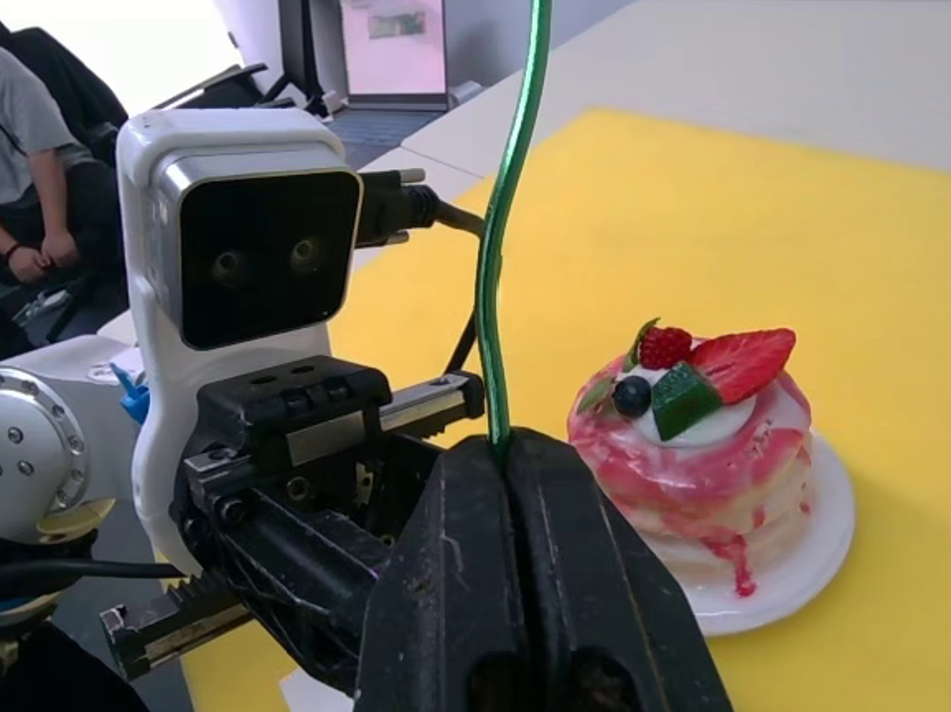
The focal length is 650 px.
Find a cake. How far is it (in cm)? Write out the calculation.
Position in the image: (693, 429)
Edge pixels: (636, 339), (802, 535)
Span in the image = √((802 − 636)² + (535 − 339)²) = 257 px
True span ≈ 9.4 cm
Distance = focal length × true span / span in the image = 650 × 9.4 / 257 = 23.8 cm
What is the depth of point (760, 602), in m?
0.236
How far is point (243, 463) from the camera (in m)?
0.134
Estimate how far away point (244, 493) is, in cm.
13.2
